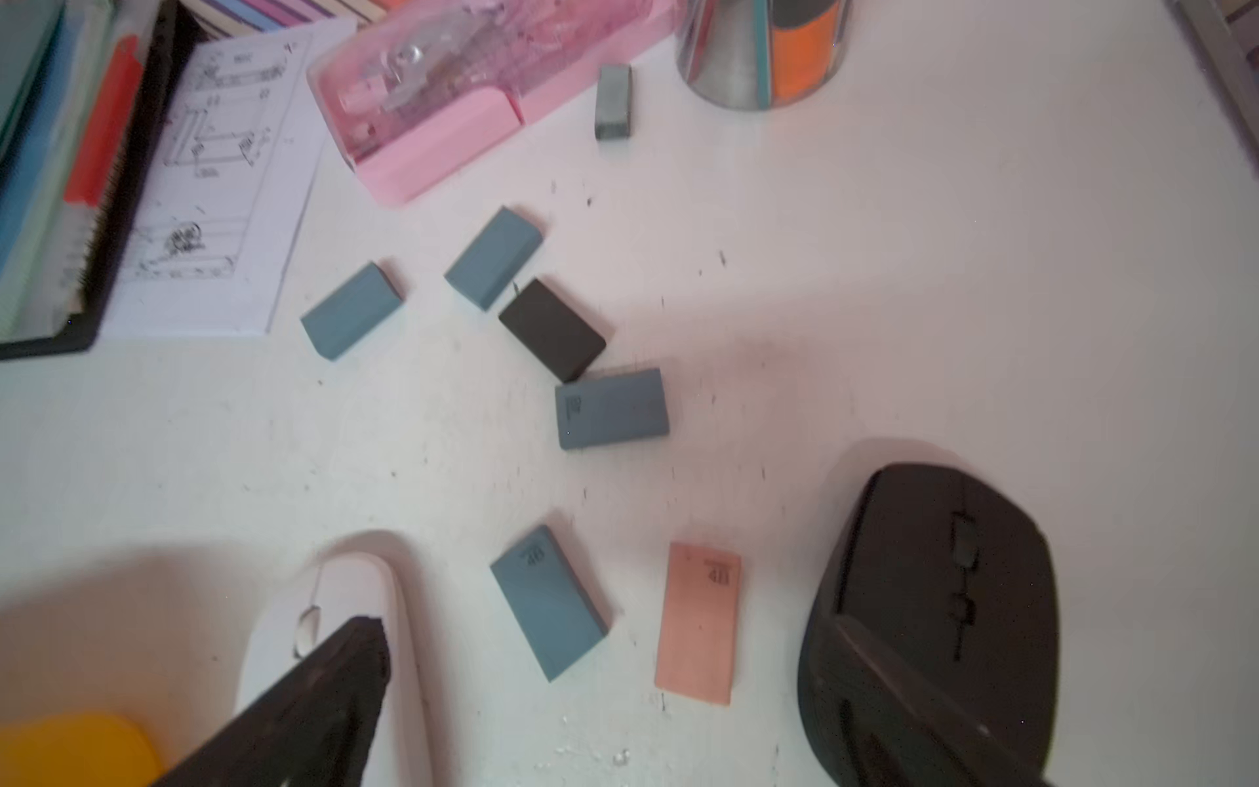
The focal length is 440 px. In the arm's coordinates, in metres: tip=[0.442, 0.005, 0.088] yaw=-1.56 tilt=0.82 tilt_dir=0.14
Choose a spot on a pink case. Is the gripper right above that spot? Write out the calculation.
Pink case: at (400, 154)
Spot straight below the gripper: (648, 609)
Error right in the picture ≈ -0.129 m
Error up in the picture ≈ 0.211 m
Picture right, in the arm's axes = (cos(yaw), sin(yaw)) = (cos(-1.56), sin(-1.56)) = (0.011, -1.000)
Picture up, in the arm's axes = (-sin(yaw), cos(yaw)) = (1.000, 0.011)
Move = error right · picture right + error up · picture up = -0.129 · (0.011, -1.000) + 0.211 · (1.000, 0.011) = (0.210, 0.131) m
New position = tip + move = (0.442, 0.005) + (0.210, 0.131) = (0.652, 0.136) m
Length of the move = √(0.210² + 0.131²) = 0.248 m
Lined up (within 0.02 m)? 0.248 ≥ 0.02, so no
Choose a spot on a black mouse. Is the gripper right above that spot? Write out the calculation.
Black mouse: at (928, 654)
Spot straight below the gripper: (648, 609)
Error right in the picture ≈ 0.086 m
Error up in the picture ≈ -0.007 m
Picture right, in the arm's axes = (cos(yaw), sin(yaw)) = (cos(-1.56), sin(-1.56)) = (0.011, -1.000)
Picture up, in the arm's axes = (-sin(yaw), cos(yaw)) = (1.000, 0.011)
Move = error right · picture right + error up · picture up = 0.086 · (0.011, -1.000) + (-0.007) · (1.000, 0.011) = (-0.006, -0.086) m
New position = tip + move = (0.442, 0.005) + (-0.006, -0.086) = (0.436, -0.081) m
Length of the move = √((-0.006)² + (-0.086)²) = 0.086 m
Lined up (within 0.02 m)? 0.086 ≥ 0.02, so no
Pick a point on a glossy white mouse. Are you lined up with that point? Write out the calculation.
Glossy white mouse: at (343, 588)
Spot straight below the gripper: (648, 609)
Error right in the picture ≈ -0.124 m
Error up in the picture ≈ 0.006 m
Picture right, in the arm's axes = (cos(yaw), sin(yaw)) = (cos(-1.56), sin(-1.56)) = (0.011, -1.000)
Picture up, in the arm's axes = (-sin(yaw), cos(yaw)) = (1.000, 0.011)
Move = error right · picture right + error up · picture up = -0.124 · (0.011, -1.000) + 0.006 · (1.000, 0.011) = (0.005, 0.124) m
New position = tip + move = (0.442, 0.005) + (0.005, 0.124) = (0.447, 0.129) m
Length of the move = √(0.005² + 0.124²) = 0.124 m
Lined up (within 0.02 m)? 0.124 ≥ 0.02, so no
